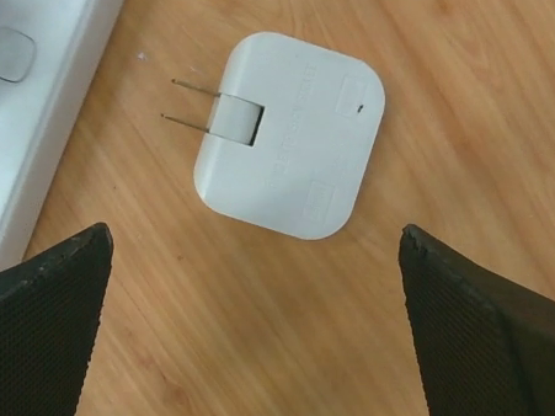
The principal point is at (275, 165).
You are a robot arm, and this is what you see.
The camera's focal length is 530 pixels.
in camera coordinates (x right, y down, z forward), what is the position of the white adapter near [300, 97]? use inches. (0.3, -0.9, 7.2)
